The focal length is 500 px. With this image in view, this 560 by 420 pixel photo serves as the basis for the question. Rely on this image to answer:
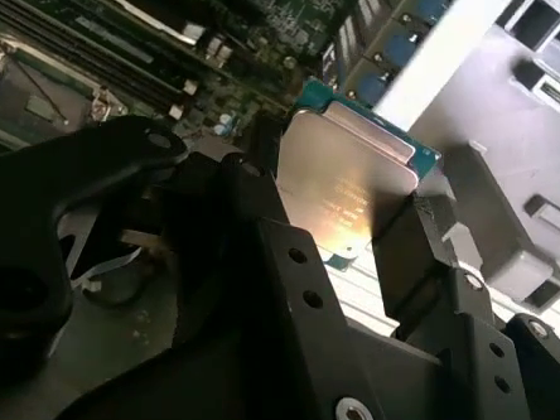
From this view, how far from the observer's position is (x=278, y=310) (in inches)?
2.93

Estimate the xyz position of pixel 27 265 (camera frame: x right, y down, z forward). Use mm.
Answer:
(-33, 7, 68)

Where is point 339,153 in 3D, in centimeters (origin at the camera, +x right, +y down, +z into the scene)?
(1.7, -1.6, 14.0)

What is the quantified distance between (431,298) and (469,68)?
0.27 m

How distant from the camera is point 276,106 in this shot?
1.141 ft

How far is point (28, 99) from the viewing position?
0.36 meters

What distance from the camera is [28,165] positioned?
0.09m

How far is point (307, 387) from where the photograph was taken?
0.207 feet

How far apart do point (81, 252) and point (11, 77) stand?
304 millimetres

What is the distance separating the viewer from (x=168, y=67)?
1.078 ft

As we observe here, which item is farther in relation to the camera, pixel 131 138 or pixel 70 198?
pixel 131 138

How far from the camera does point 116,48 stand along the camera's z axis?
330mm

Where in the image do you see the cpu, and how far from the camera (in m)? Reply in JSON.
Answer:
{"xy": [342, 188], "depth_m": 0.143}

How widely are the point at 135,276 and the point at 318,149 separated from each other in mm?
314

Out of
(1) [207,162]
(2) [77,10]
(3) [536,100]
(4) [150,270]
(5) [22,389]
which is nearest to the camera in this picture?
(5) [22,389]

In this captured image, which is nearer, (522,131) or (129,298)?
(522,131)

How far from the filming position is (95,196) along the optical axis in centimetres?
8.9

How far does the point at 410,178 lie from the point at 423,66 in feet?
0.19
